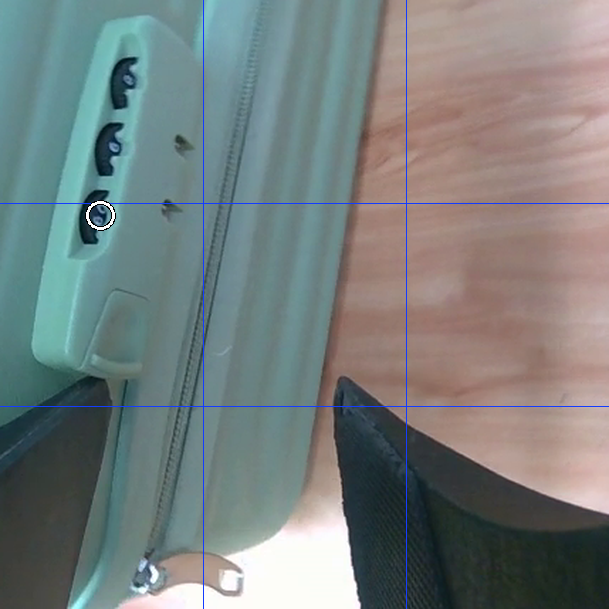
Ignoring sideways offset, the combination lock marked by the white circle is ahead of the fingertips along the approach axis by 3 cm.
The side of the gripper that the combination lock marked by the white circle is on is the left.
